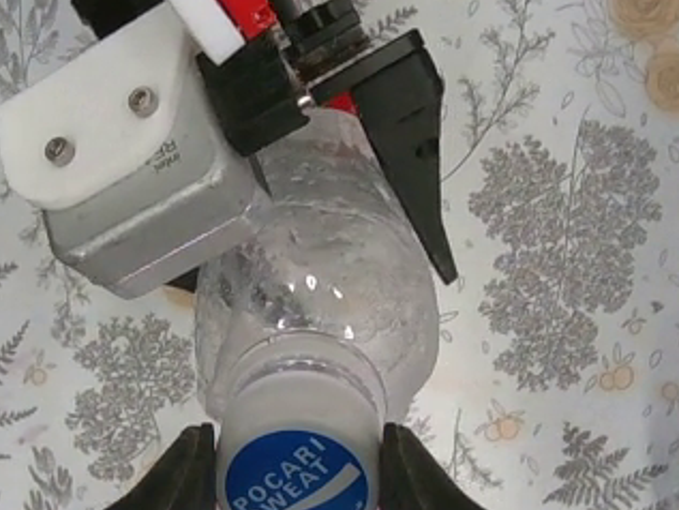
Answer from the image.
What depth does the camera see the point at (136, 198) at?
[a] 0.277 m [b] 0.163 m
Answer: [b]
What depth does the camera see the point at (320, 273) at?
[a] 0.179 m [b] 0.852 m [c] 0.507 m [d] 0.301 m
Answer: [a]
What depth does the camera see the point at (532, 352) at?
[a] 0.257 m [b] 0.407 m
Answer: [b]
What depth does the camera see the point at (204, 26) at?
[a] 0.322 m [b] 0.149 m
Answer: [b]
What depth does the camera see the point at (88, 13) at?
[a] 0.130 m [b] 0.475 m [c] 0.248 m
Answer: [c]
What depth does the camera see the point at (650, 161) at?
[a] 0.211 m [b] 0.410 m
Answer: [b]
